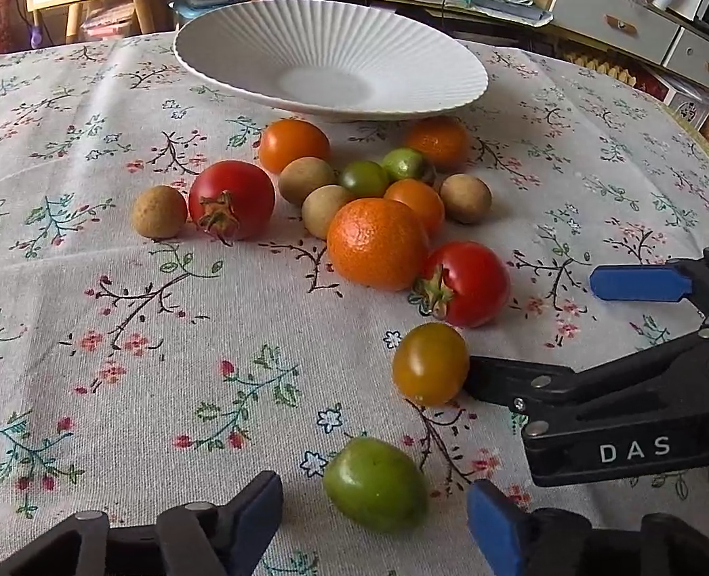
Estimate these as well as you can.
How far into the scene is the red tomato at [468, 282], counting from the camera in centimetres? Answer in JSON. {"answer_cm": 20.0}
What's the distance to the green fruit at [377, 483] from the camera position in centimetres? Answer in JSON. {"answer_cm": 13.8}
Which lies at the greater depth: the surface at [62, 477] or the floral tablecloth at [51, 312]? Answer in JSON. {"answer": "floral tablecloth at [51, 312]"}
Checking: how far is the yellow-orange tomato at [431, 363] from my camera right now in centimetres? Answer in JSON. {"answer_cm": 17.5}
